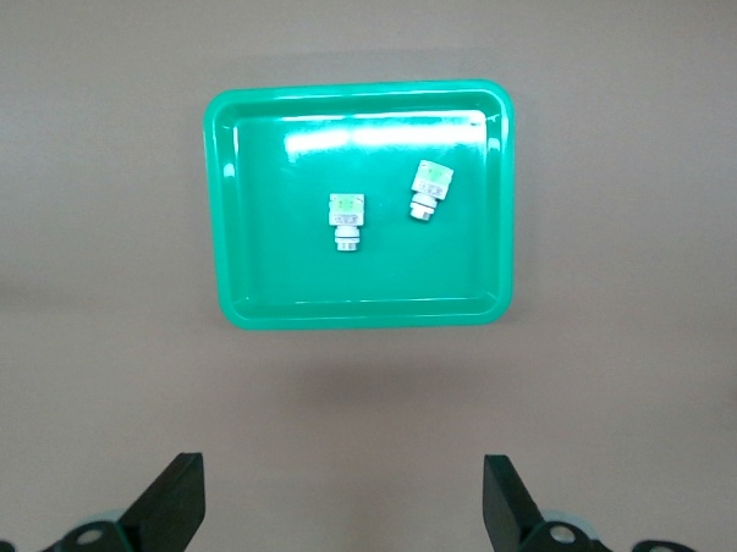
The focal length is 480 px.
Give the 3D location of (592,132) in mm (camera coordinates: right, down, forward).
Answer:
(249, -160, 524)

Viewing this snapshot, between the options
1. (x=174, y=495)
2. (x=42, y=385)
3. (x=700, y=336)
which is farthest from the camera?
(x=42, y=385)

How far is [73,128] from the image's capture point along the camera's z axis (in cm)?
54.7

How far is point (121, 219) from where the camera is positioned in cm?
56.1

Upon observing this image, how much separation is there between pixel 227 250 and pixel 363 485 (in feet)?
1.115

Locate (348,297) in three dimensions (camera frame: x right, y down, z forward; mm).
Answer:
(-23, 26, 564)

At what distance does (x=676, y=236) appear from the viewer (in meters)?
0.537

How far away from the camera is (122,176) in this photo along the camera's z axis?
554mm

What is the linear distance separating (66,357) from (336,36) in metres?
0.505

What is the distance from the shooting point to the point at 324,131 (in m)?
0.536

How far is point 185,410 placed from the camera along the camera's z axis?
0.595 metres

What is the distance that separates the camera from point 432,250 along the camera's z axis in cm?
55.2

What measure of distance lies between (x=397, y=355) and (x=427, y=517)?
22.2 centimetres

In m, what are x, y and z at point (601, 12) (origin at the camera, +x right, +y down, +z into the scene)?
(0.250, -0.282, 0.506)

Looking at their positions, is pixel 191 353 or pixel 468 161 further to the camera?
pixel 191 353

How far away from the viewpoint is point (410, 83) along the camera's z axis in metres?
0.502

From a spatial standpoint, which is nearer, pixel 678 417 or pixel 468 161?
pixel 468 161

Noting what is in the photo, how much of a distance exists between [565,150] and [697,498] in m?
0.472

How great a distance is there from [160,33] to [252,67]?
0.107m

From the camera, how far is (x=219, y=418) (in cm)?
59.5

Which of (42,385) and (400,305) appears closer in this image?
(400,305)

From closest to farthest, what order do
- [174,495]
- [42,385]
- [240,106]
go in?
[174,495] → [240,106] → [42,385]

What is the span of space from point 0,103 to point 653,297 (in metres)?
0.786
